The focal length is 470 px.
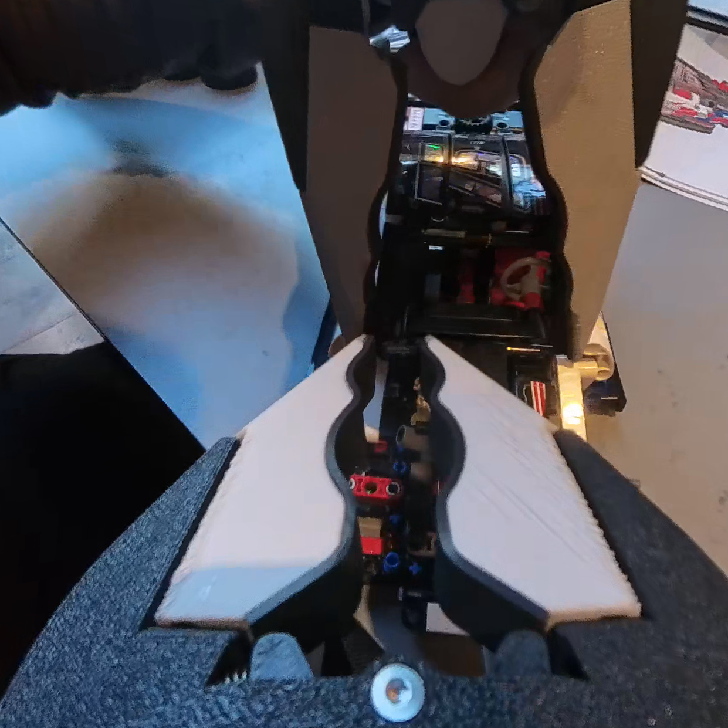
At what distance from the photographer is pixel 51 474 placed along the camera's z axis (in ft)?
1.05

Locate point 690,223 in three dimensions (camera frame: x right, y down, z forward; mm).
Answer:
(201, -86, 280)

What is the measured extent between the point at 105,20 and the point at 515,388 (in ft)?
0.84

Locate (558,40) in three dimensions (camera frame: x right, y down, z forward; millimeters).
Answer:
(50, -81, 121)

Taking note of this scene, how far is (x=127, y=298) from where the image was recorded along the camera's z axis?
0.888 feet

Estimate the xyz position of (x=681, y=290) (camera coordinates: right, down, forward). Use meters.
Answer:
(0.175, -0.040, 0.248)

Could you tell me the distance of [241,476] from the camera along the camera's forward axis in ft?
0.28

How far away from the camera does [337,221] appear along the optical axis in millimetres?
149

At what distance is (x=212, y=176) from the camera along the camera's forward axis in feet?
1.11

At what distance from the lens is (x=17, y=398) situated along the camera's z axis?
0.35 meters

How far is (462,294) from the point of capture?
0.628 ft

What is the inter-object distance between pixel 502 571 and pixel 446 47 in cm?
14.8

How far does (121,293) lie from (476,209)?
198 mm

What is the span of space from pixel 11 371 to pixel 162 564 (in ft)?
1.25

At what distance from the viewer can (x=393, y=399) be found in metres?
0.16

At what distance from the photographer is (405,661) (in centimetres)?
15.5
